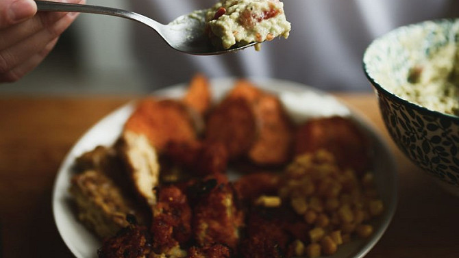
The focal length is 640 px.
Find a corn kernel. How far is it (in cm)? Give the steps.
Location: (268, 201)
Opposite edges: (255, 201), (281, 202)
Size in the image = sqrt((281 - 255)^2 + (202 - 201)^2) = 26 px
Physical size: about 1.7 cm
Depth = focal length * physical size / size in the image = 640 * 1.7 / 26 = 41.8 cm
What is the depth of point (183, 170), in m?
0.453
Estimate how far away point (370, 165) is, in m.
0.451
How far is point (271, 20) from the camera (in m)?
0.376
